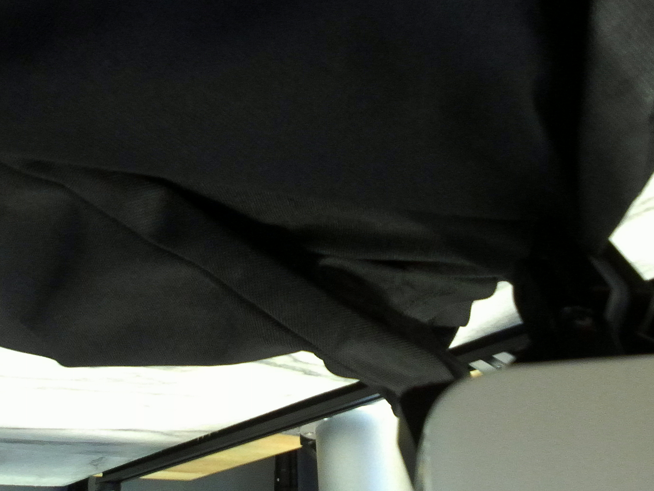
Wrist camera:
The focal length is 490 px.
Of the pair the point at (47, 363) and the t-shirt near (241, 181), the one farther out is the point at (47, 363).
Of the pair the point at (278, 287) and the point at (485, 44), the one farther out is the point at (278, 287).
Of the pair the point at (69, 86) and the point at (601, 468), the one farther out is the point at (69, 86).
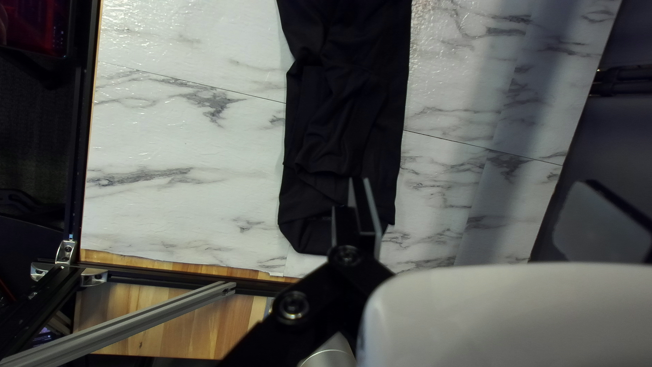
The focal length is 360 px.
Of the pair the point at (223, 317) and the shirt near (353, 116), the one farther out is the point at (223, 317).
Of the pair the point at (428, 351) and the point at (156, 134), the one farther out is the point at (156, 134).
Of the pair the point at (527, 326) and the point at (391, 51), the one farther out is the point at (391, 51).
